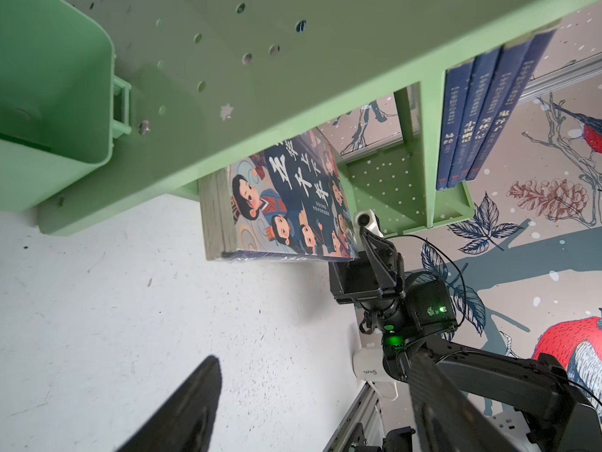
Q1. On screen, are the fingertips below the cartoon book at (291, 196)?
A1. yes

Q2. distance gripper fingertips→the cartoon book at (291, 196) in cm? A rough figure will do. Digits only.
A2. 15

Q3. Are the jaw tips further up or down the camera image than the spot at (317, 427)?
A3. up

